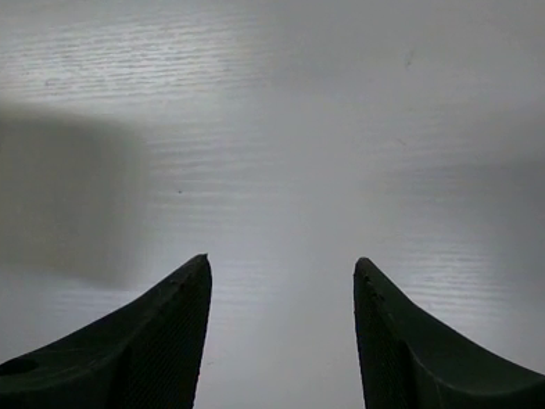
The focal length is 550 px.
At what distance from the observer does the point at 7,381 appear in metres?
0.067

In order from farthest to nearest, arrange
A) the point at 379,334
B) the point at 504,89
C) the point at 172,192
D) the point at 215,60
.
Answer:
the point at 172,192 → the point at 215,60 → the point at 504,89 → the point at 379,334

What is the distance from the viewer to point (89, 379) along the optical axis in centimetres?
7.0

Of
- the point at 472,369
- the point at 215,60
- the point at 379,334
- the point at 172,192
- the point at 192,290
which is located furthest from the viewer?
the point at 172,192

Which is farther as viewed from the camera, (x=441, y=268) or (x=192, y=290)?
(x=441, y=268)

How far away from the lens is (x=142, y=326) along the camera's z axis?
0.314ft

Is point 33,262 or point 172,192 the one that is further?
point 33,262

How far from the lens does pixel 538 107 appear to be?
0.253 metres

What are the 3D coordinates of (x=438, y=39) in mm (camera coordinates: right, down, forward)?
(79, -79, 254)

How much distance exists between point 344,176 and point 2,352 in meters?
0.241

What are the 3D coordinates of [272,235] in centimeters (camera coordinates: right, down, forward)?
(0.0, 1.6, 29.5)

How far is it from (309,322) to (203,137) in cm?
11.7

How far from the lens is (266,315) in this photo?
0.308m

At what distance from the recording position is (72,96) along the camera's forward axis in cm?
29.4

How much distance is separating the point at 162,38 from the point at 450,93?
0.146 metres

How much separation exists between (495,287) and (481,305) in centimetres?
1.2

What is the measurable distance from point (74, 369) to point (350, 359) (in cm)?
25.0

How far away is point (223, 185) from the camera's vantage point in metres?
0.292

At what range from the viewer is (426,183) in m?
0.273

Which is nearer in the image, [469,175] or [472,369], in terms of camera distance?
[472,369]

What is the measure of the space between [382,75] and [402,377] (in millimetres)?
211

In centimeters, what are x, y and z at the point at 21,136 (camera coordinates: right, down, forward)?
(-13.8, -3.8, 30.6)

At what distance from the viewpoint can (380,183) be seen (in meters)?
0.277
